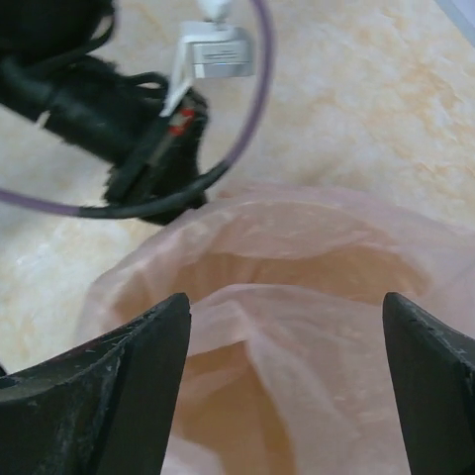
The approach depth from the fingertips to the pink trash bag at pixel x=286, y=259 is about 10 centimetres.
